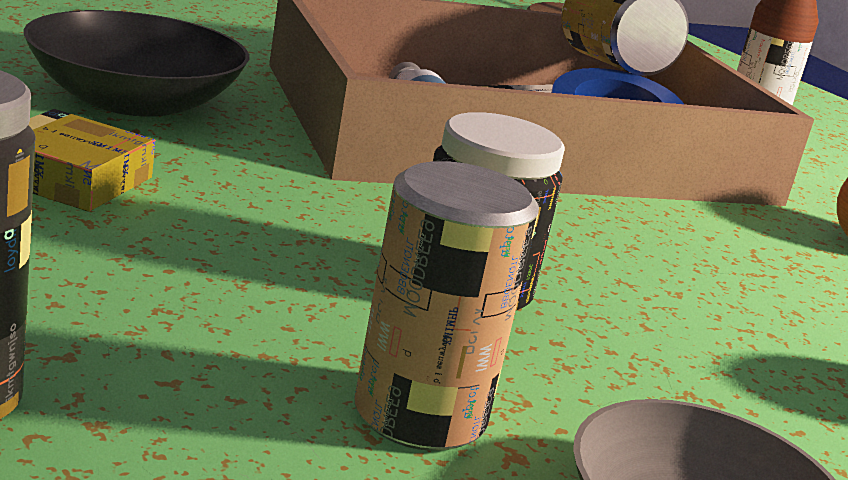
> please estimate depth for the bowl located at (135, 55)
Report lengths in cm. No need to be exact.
roughly 96 centimetres
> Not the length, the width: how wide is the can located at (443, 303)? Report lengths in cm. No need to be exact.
roughly 6 centimetres
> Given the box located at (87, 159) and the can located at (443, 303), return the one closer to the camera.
the can
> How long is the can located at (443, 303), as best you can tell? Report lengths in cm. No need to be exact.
roughly 13 centimetres
